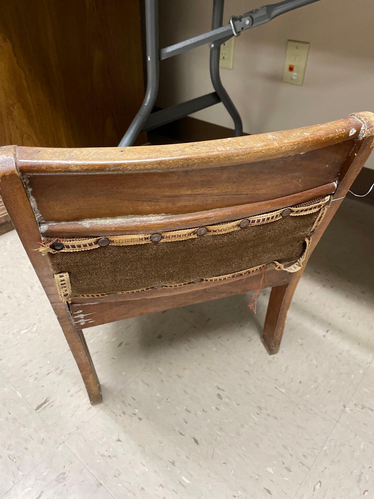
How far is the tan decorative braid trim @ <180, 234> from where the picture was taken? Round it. That's 50 centimeters.
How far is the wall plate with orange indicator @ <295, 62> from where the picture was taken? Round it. That's 116 centimeters.
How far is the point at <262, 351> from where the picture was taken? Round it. That's 92 centimeters.
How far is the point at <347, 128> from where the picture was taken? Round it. That's 46 centimeters.
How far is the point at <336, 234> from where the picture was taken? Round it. That's 123 centimeters.
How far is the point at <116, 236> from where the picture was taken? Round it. That's 48 centimeters.
